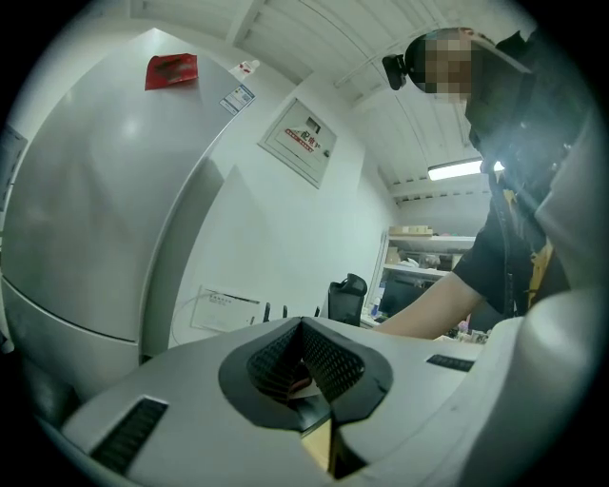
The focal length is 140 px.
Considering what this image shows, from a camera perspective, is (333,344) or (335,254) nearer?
(333,344)

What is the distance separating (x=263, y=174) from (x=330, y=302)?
964 millimetres

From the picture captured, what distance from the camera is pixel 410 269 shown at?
155.7 cm

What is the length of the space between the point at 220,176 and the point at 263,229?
1.125 ft

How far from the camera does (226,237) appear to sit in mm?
630

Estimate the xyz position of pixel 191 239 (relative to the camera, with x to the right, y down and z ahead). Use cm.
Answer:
(-50.0, -1.6, 55.5)

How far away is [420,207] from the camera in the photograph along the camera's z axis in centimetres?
215.2

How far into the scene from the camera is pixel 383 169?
1.989 metres

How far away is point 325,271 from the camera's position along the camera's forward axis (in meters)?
1.012

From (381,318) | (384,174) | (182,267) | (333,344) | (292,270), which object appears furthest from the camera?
(384,174)

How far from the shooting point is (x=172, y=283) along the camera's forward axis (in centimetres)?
50.5

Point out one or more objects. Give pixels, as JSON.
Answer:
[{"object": "tall grey fridge", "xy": [87, 210]}]

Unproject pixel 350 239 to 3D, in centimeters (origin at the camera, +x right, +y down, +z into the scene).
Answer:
(51.8, -3.8, 150.0)

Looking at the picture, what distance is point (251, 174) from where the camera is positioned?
0.680 meters

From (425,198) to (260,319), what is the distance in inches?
122.08

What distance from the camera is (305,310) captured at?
918 mm

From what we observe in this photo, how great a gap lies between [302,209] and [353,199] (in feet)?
1.851

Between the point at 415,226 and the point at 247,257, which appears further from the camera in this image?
the point at 415,226
